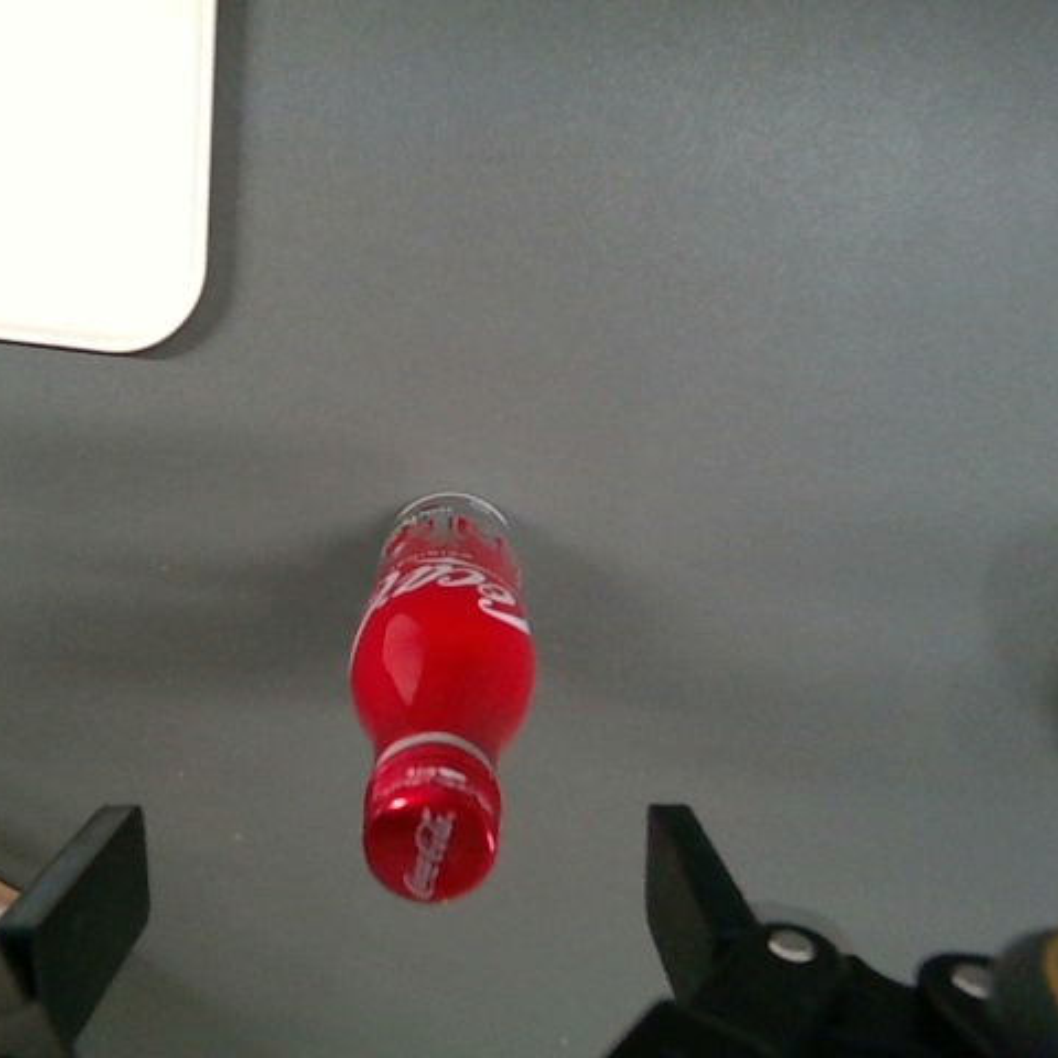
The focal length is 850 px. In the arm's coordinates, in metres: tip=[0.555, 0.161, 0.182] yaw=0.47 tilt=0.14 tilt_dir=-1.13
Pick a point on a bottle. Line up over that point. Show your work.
Bottle: at (441, 651)
Going straight down, the gripper lands at: (391, 780)
Error right in the image ≈ 0.011 m
Error up in the image ≈ 0.008 m
Image right, in the arm's axes = (cos(yaw), sin(yaw)) = (cos(0.47), sin(0.47)) = (0.892, 0.453)
Image up, in the arm's axes = (-sin(yaw), cos(yaw)) = (-0.453, 0.892)
Move = error right * image right + error up * image up = 0.011 * (0.892, 0.453) + 0.008 * (-0.453, 0.892) = (0.006, 0.012) m
Goal = tip + move = (0.555, 0.161) + (0.006, 0.012) = (0.561, 0.173) m
Length of the move = sqrt(0.006^2 + 0.012^2) = 0.013 m
Lined up before moving (within 0.02 m)? 0.013 < 0.02, so yes
